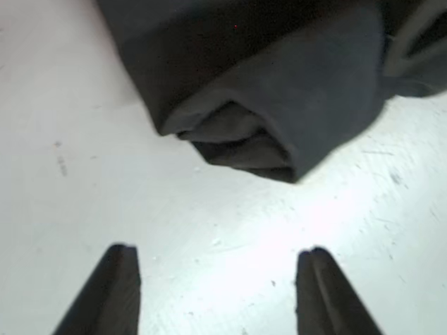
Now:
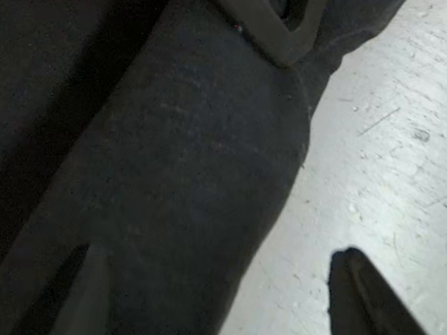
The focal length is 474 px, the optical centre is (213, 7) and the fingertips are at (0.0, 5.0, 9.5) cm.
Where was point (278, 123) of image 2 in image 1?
[355, 108]
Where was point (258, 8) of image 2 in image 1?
[409, 35]
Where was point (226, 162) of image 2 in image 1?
[325, 104]
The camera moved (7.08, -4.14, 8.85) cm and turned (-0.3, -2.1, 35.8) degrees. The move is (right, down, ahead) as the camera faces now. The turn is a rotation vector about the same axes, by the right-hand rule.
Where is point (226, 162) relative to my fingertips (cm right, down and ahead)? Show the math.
Same point in image 1: (325, 104)
Lens distortion: small
Corrected for the turn = (325, 104) rotated by (0.3, 2.1, -35.8) degrees = (378, 13)
Parallax in x = 378 - 226 = 152 px
Pixels from centre = 378 - 213 = 165 px
Depth = (focal length × move right - pixels from centre × move ahead) / parallax = (474 × 7.08 - 165 × 8.85) / 152 = (3355.92 - 1460.25) / 152 = 1895.67 / 152 = 12.5 cm
Right of the camera ≈ 0.3 cm
Down from the camera ≈ 3.8 cm
From the fingertips = (right, down, depth) - fingertips = (0.3, 3.8, 12.5) - (0.0, 5.0, 9.5) = (0.3, -1.2, 3.0) cm
Between the fingers? no
